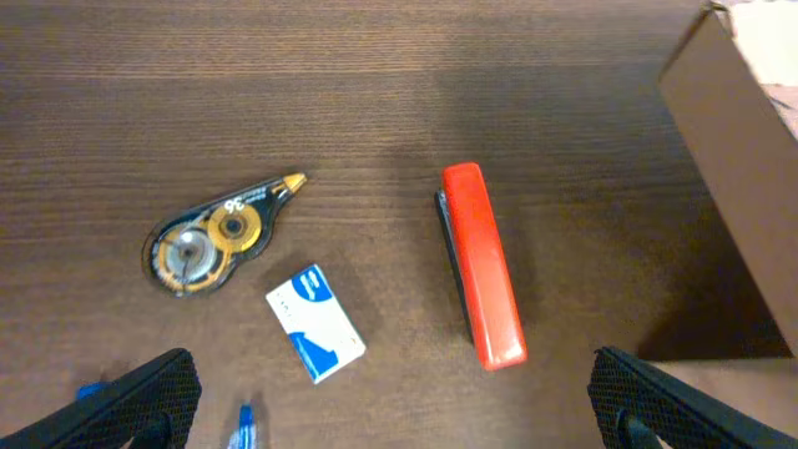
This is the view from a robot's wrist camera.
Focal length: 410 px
Prompt: Measuring x from the photo's centre, increasing to the right, is the tape roll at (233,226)'s horizontal error positive or negative?
Response: negative

Prompt: Which direction, right or left, would you tug the tape roll to get it nearer the middle of the image?
Response: right

